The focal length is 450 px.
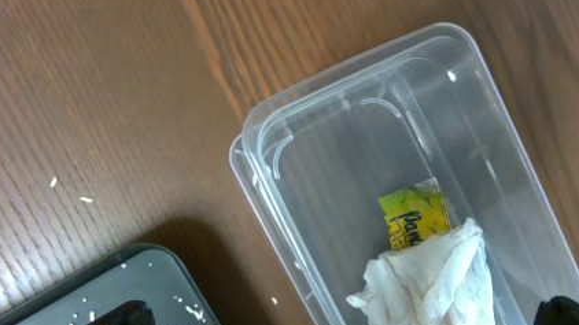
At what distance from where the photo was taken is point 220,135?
1.025ft

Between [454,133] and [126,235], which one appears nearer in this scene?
[126,235]

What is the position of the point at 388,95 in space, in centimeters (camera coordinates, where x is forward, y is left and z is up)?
(32.8, -7.5, 5.0)

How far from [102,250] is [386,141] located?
20.6 cm

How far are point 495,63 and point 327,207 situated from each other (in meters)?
0.18

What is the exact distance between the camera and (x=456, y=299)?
29.5 cm

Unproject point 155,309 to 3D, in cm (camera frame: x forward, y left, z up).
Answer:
(29.7, 8.5, -9.5)

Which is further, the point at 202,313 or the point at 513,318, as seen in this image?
the point at 513,318

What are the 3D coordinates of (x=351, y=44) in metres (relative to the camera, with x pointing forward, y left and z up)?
(0.330, -0.047, 0.088)

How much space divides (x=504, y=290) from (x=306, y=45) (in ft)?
0.80

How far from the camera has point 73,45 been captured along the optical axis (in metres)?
0.30

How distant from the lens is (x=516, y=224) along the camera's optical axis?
342 mm

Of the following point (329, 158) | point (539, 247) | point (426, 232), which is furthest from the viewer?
point (539, 247)

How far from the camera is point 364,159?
32.5cm

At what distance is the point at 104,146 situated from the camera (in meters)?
0.30

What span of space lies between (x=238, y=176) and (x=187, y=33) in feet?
0.34

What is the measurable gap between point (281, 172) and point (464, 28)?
0.19 metres

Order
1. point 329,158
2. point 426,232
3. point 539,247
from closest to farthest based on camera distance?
point 426,232
point 329,158
point 539,247

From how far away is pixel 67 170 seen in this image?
29.7 centimetres

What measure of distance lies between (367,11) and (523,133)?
164 millimetres

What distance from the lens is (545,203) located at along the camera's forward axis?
1.139 feet

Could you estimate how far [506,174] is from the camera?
1.121 ft

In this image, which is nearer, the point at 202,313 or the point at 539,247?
the point at 202,313
